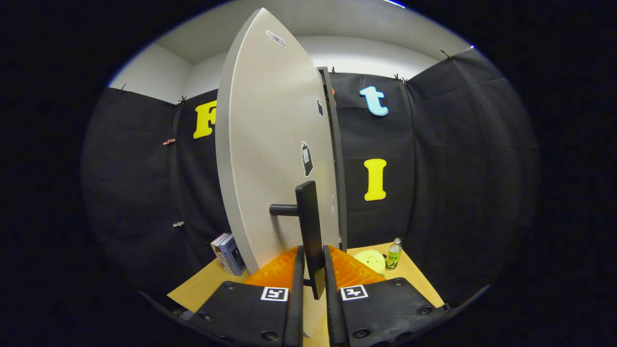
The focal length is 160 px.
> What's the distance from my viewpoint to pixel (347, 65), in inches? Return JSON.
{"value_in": 36.3}
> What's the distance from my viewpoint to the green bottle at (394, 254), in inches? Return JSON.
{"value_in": 19.9}
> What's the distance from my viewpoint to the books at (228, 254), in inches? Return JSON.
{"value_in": 21.2}
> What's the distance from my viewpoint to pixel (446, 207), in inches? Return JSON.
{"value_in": 25.1}
